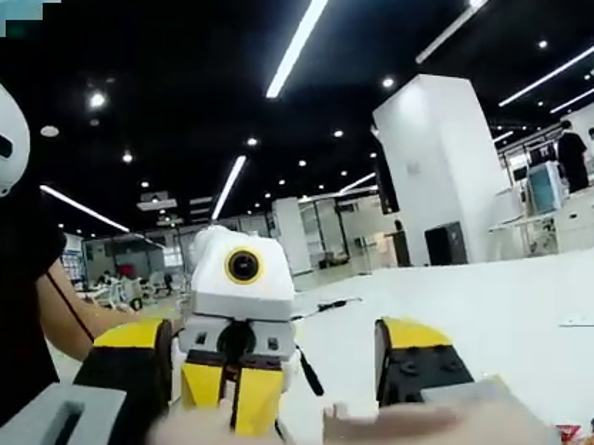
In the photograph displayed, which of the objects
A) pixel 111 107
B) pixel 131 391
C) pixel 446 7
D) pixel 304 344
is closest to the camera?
pixel 131 391

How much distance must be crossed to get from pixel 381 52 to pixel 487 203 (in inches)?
80.06

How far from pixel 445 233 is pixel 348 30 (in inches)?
86.09

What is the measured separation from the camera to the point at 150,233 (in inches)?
212.43

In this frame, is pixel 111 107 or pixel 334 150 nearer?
pixel 111 107

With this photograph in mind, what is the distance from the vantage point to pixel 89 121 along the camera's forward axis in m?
2.69

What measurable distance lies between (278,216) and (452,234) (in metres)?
3.26

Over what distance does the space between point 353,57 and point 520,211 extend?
7.469 feet

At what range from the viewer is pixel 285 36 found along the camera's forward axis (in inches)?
90.80

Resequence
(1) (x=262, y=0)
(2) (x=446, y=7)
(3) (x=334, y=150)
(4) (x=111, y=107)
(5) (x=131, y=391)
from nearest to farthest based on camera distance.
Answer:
1. (5) (x=131, y=391)
2. (1) (x=262, y=0)
3. (2) (x=446, y=7)
4. (4) (x=111, y=107)
5. (3) (x=334, y=150)

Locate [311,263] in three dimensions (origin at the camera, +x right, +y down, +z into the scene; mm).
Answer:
(261, 738, 5439)

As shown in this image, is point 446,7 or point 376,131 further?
point 376,131

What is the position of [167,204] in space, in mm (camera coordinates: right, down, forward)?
(-2312, -287, 5044)

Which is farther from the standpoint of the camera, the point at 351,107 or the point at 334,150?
the point at 334,150

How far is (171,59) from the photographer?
2.23 m

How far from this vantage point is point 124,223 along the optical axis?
200.88 inches

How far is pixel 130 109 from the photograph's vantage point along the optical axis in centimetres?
274.6

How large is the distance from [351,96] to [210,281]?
12.201ft

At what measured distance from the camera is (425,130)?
3.07m

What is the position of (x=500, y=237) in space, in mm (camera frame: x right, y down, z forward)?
(2257, 227, 2788)

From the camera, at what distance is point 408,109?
3.22 metres

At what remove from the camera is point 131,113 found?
9.258 ft

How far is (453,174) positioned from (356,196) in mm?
2874
